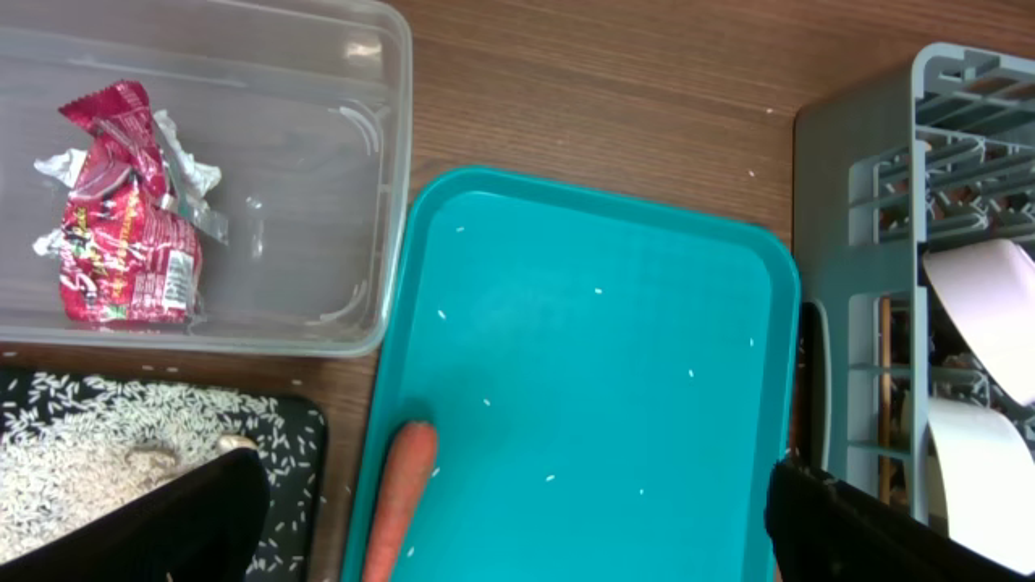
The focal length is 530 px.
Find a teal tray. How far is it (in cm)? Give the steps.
Location: (587, 353)
Edges: (379, 371), (786, 414)
Span in pixels = sqrt((786 - 379)^2 + (414 - 371)^2) = 409 px
Physical span: about 30.3 cm
Depth = focal length * physical span / span in pixels = 530 * 30.3 / 409 = 39.3 cm
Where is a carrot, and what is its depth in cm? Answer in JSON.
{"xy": [414, 445], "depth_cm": 33.0}
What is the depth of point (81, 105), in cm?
24.2
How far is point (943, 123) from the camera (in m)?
0.433
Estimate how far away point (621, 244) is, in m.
0.397
